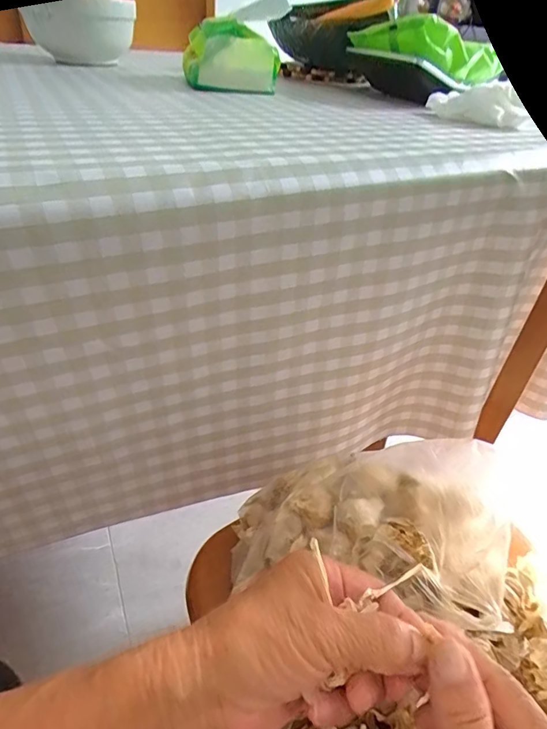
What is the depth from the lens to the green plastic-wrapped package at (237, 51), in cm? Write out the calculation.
Edges: (182, 58), (279, 57)
Physical size across the view ≈ 12.4 cm
Size in the image = √((279 - 182)² + (58 - 57)²) = 97 px
Focal length ≈ 450 px
Depth = focal length · physical size / size in the image = 450 · 12.4 / 97 = 57.5 cm
